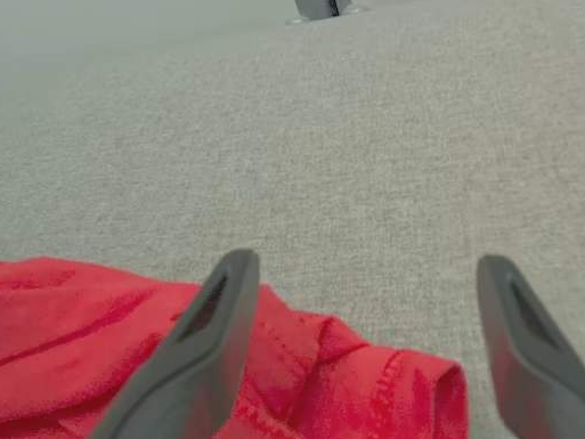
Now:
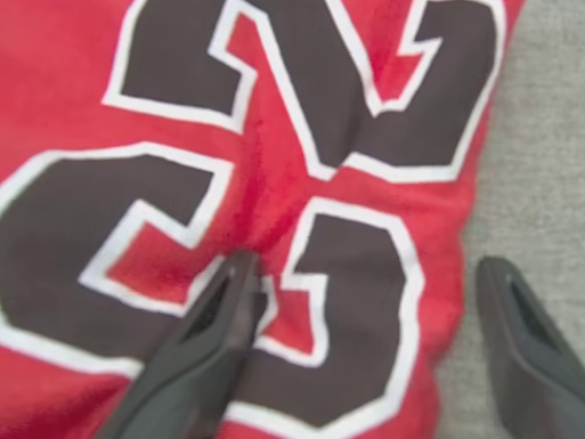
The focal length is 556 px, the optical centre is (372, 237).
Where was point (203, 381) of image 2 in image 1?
on the gripper
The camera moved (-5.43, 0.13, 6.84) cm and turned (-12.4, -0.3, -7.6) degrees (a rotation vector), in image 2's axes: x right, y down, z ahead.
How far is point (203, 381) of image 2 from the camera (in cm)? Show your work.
Match in image 1: it moves with the camera, so can't triangulate
Depth by eye ≈ 7.8 cm
